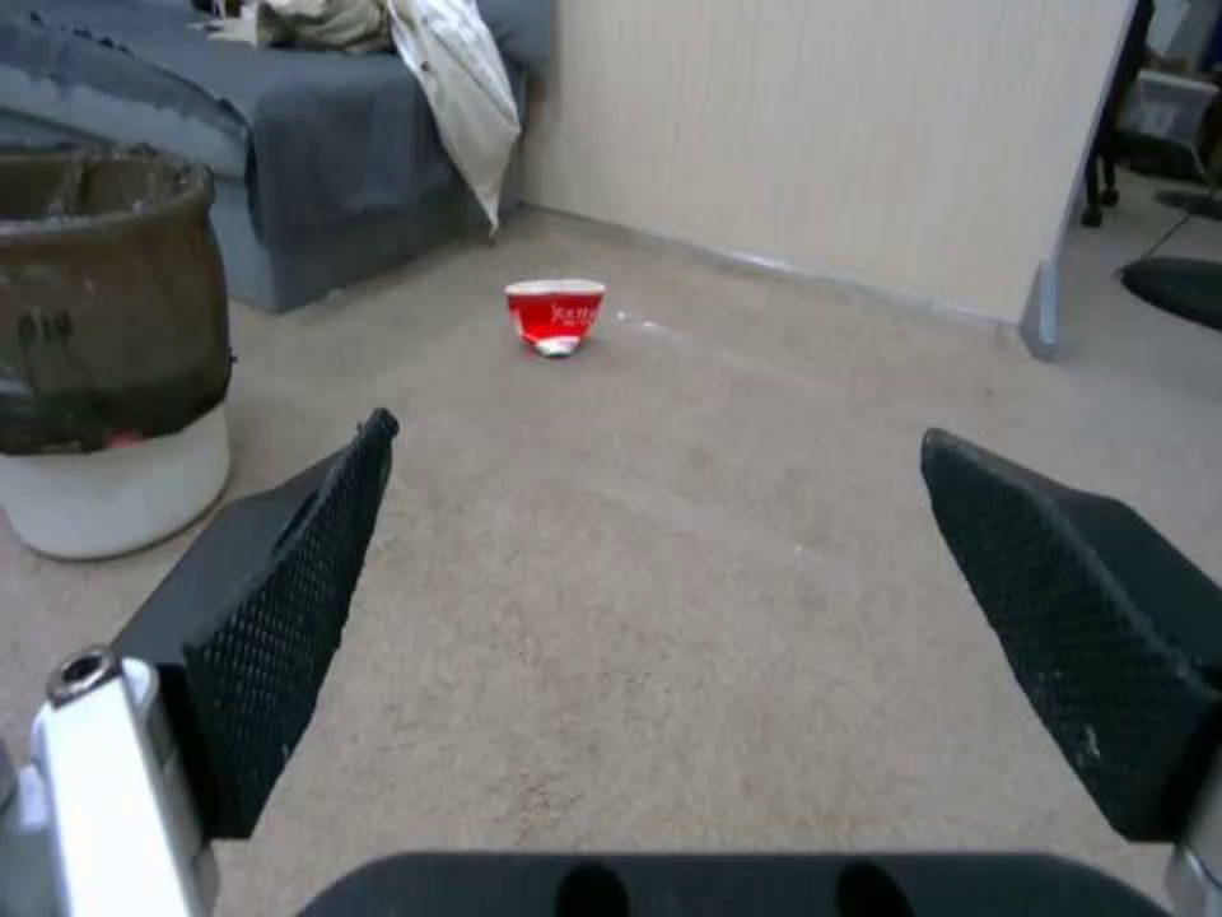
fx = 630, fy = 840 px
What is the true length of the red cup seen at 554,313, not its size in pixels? 136 mm
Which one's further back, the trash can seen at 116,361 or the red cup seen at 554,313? The red cup
